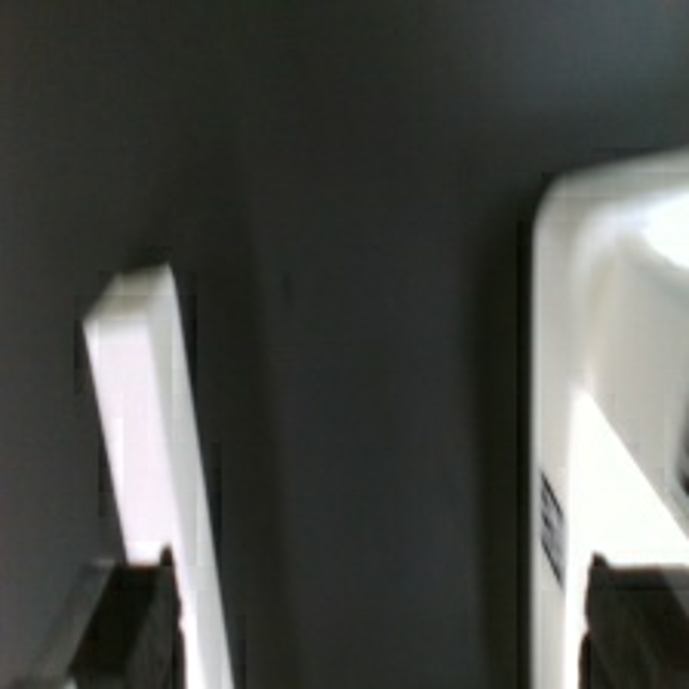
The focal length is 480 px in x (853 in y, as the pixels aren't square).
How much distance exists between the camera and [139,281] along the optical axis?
0.619 feet

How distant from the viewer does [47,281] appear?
0.188 meters

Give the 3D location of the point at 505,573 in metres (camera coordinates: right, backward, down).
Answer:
(0.072, -0.225, 0.061)

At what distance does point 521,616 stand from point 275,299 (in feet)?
0.468

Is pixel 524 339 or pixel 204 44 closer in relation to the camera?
pixel 204 44

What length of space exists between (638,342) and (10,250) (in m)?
0.219

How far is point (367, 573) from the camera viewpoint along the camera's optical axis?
8.71 inches

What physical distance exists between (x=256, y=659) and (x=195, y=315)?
0.319 ft

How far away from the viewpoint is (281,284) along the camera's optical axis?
19.4 cm

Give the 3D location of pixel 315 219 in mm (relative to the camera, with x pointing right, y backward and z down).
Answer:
(-13, -189, -26)

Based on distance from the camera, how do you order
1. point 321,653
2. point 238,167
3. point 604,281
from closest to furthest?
point 604,281
point 238,167
point 321,653

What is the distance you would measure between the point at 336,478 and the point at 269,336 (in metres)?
0.046

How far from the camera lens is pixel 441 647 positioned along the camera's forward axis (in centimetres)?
23.1

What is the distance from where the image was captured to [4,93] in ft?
0.569

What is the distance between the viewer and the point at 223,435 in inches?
8.06

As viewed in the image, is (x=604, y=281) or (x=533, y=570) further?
(x=533, y=570)

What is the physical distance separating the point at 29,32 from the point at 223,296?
8.4 centimetres

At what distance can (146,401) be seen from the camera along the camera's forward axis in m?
0.174

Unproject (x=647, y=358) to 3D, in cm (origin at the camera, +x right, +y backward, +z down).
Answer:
(8.7, -14.2, 0.3)

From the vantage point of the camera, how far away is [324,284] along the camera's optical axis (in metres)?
0.194

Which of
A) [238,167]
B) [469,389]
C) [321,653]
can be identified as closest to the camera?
[238,167]

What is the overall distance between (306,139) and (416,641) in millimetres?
140
